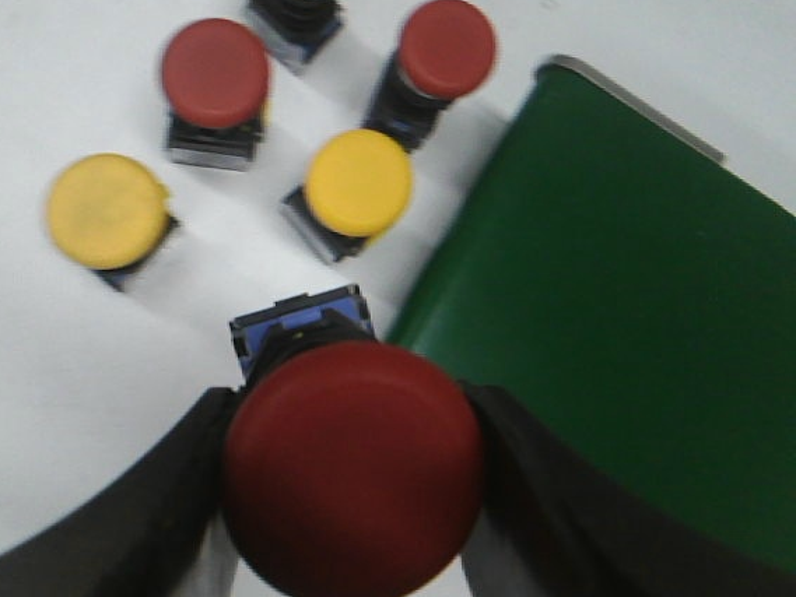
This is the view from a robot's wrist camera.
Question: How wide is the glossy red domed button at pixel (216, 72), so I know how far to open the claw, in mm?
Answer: approx. 36 millimetres

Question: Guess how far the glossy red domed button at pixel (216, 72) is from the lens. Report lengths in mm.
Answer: approx. 233 millimetres

